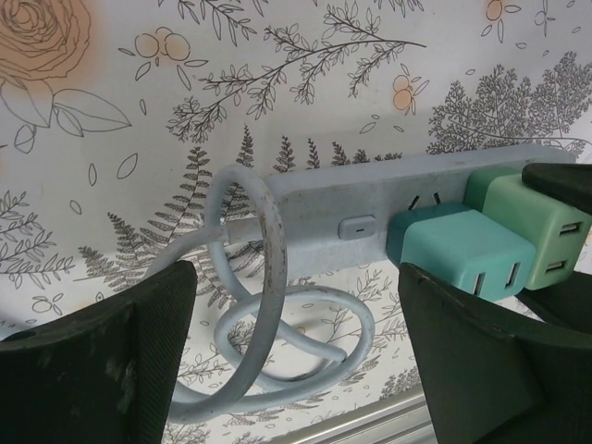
**If a scanner swept across the photo starting from its right edge, which would it reach first, the socket strip or the teal plug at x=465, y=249?
(A) the socket strip
(B) the teal plug**
B

**In this frame rotated by 180 degrees, is the teal plug to the right or left of the socket strip?
(A) left
(B) right**
A

